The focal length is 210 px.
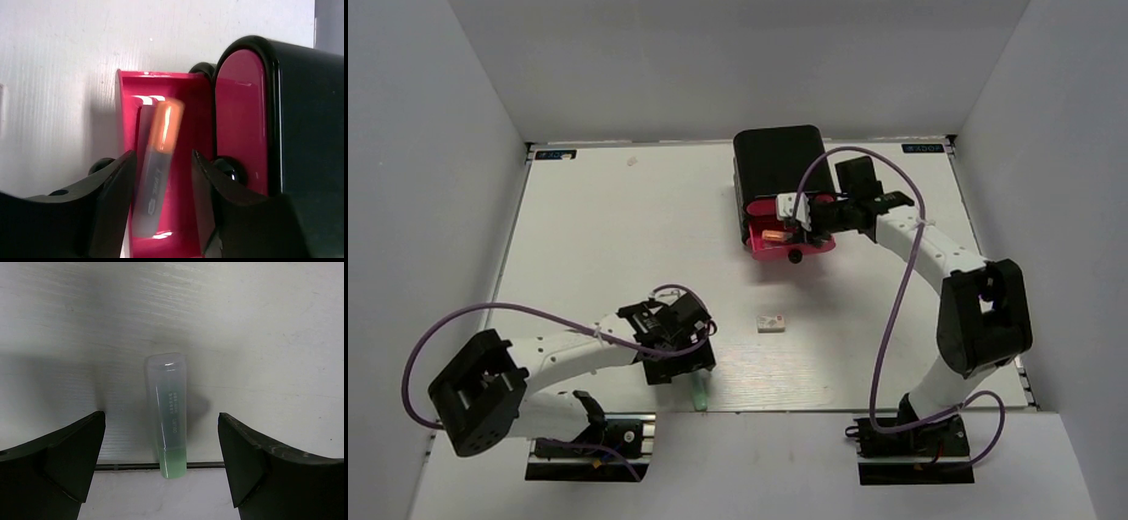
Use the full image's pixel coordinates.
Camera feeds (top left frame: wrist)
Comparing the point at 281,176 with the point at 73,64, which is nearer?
the point at 281,176

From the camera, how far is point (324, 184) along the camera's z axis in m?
0.137

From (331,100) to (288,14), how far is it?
0.347 metres

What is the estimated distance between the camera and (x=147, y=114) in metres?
0.185

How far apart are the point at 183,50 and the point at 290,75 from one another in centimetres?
20.3

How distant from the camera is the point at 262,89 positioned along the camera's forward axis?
0.128m

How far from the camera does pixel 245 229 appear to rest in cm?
5.3

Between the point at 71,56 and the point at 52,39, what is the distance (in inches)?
1.00

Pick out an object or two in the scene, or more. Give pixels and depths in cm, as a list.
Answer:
- round black knob (230, 169): 13.6 cm

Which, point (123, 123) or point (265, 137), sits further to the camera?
point (123, 123)

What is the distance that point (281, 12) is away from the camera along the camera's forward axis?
0.390 meters

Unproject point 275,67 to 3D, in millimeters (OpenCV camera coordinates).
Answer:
(61, -39, 124)

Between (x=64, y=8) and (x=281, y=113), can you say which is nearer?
(x=281, y=113)

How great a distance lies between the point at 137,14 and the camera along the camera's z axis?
0.277 m

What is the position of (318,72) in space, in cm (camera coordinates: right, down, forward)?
(9.7, -4.0, 13.8)

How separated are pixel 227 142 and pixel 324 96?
0.071 meters

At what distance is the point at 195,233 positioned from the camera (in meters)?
0.210

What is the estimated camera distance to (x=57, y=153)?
236 mm
